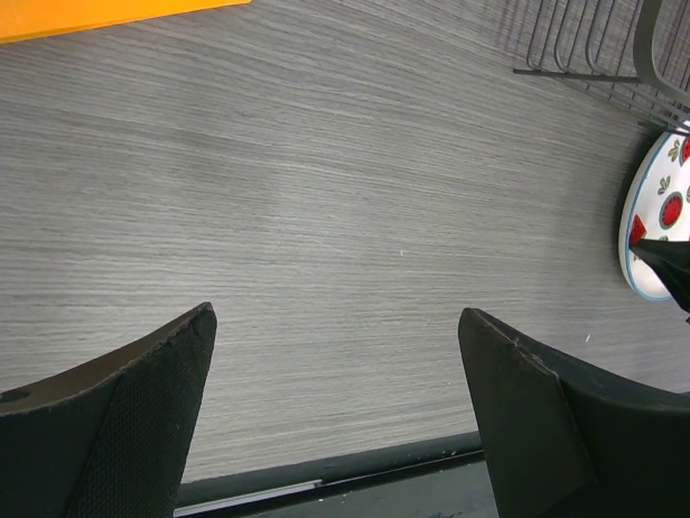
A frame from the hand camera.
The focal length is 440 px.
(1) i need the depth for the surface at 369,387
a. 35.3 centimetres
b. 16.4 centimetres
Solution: a
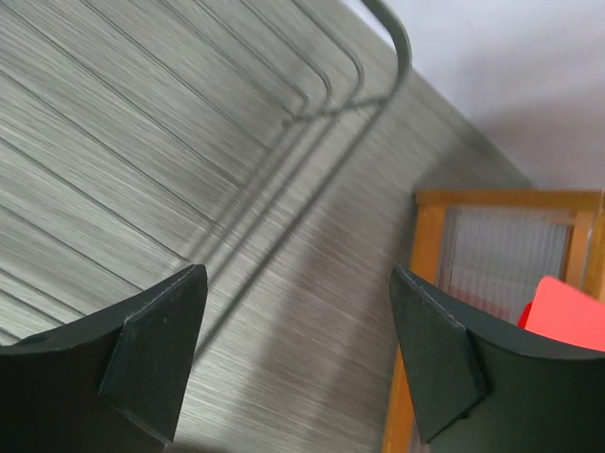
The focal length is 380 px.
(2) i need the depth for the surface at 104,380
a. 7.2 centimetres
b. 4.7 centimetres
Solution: a
